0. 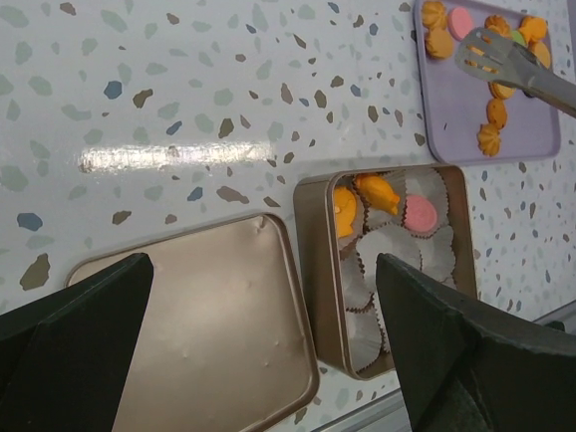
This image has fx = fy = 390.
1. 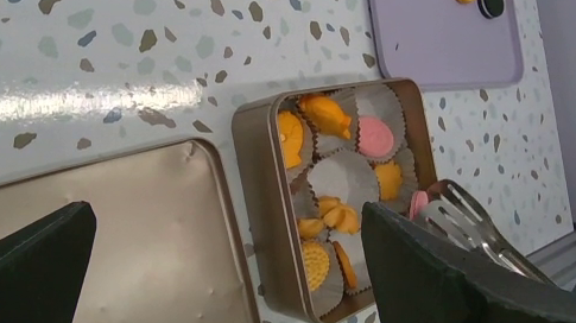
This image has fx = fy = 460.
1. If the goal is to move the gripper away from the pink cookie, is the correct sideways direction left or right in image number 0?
Left
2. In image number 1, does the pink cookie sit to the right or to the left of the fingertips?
Right
